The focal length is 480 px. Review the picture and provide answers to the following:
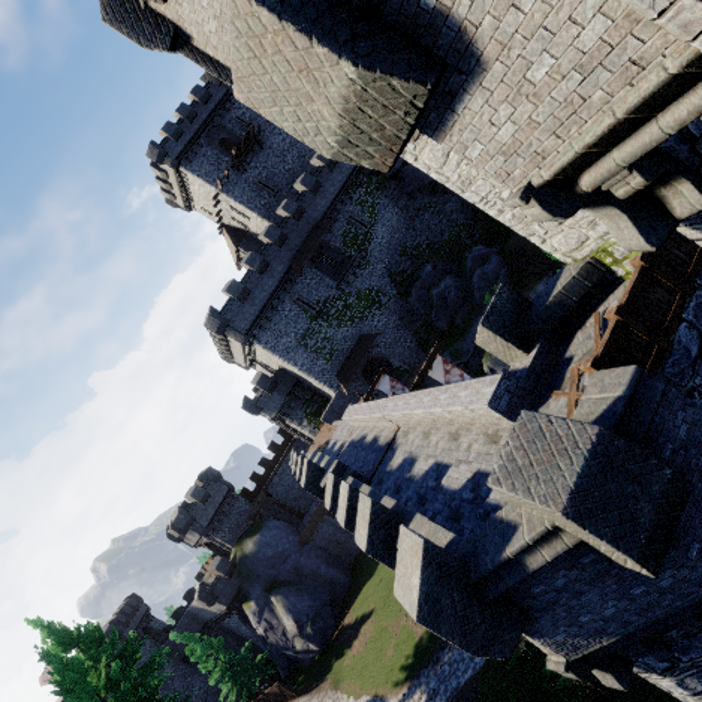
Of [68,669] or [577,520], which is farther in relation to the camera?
[68,669]

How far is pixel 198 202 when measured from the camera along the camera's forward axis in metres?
54.0

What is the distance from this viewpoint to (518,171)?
4612 mm

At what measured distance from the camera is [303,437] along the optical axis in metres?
49.0

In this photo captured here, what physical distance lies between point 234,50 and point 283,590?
155ft

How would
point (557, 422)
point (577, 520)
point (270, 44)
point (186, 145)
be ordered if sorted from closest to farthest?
point (270, 44) → point (577, 520) → point (557, 422) → point (186, 145)

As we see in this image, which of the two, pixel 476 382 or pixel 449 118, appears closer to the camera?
pixel 449 118

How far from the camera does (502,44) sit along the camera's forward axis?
141 inches

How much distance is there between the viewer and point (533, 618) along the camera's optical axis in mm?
8581

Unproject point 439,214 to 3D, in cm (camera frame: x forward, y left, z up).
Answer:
(4545, -818, 1281)

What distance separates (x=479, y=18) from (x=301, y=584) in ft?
157

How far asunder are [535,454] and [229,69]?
10.7 metres

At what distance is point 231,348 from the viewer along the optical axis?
49236 millimetres

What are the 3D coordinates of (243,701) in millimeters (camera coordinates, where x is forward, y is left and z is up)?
(41078, 9402, -30241)

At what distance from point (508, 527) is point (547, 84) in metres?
6.80

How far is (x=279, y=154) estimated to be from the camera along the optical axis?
163 ft

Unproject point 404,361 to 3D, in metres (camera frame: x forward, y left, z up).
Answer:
(43.25, -4.72, -0.95)

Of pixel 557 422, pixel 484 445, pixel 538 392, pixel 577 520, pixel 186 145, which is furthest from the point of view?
pixel 186 145

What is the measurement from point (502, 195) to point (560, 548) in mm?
7429

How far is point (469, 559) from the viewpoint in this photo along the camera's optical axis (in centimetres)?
865

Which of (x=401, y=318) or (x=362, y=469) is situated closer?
(x=362, y=469)

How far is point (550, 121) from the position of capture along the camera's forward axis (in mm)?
3966

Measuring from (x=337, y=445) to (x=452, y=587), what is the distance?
2502 centimetres
